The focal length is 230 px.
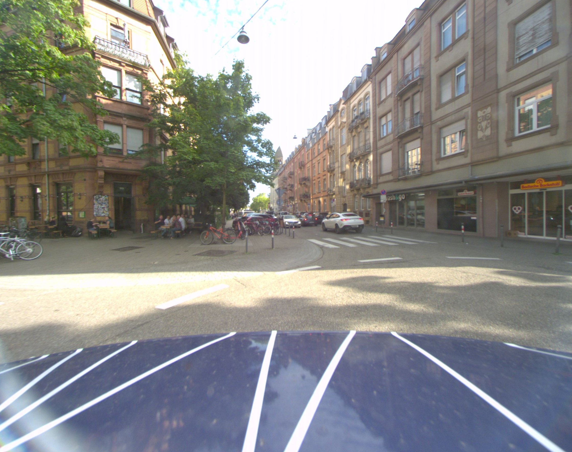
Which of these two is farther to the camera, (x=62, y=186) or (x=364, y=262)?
(x=62, y=186)

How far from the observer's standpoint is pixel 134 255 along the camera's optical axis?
9.23m

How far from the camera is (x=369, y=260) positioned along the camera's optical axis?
8.40 m

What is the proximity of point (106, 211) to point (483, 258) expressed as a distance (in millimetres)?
19983

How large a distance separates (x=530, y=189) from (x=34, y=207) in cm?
3022

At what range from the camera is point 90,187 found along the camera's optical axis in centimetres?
1434

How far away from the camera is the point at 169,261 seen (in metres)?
8.10

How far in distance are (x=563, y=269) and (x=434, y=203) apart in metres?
10.5

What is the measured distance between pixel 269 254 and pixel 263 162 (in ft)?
19.1

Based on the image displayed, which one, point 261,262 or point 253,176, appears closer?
point 261,262

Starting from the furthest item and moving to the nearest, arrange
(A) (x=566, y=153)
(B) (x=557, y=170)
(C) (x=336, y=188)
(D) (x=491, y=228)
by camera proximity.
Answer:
(C) (x=336, y=188)
(D) (x=491, y=228)
(A) (x=566, y=153)
(B) (x=557, y=170)

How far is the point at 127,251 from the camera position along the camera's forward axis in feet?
32.9

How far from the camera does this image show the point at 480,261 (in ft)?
26.3

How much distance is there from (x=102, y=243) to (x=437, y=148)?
856 inches

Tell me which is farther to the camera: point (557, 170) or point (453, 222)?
point (453, 222)

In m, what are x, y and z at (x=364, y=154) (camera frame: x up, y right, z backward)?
(7.73, 8.41, -25.20)

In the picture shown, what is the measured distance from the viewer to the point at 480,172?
13.5 metres

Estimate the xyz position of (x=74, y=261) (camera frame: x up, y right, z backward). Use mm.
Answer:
(-1297, -7704, -8176)

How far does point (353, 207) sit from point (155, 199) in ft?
72.6

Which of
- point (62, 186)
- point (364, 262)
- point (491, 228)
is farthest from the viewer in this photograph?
point (62, 186)

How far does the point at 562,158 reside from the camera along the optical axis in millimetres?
10125

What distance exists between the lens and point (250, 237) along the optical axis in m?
15.3

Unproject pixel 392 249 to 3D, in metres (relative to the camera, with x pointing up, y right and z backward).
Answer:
(-1.01, 4.69, -10.65)
